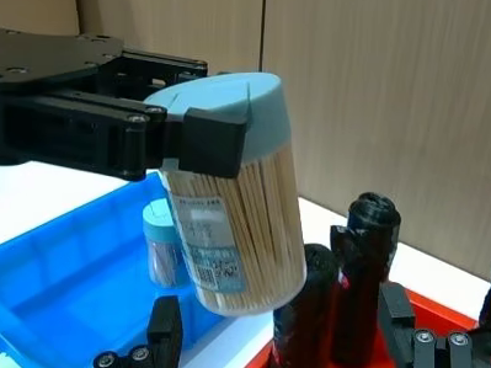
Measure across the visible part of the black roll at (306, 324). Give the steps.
Actual size ≈ 3.6 cm
Endpoints: (275, 321), (331, 328)
Size in the image = √((331 − 275)² + (328 − 321)²) = 56 px
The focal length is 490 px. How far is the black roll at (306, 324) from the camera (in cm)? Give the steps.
Depth = focal length × actual size / size in the image = 490 × 3.6 / 56 = 31.5 cm
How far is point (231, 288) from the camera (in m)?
0.176
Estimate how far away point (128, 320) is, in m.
0.459
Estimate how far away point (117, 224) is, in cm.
53.8
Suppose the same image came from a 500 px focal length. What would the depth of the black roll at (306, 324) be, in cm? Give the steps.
Depth = focal length × actual size / size in the image = 500 × 3.6 / 56 = 32.1 cm
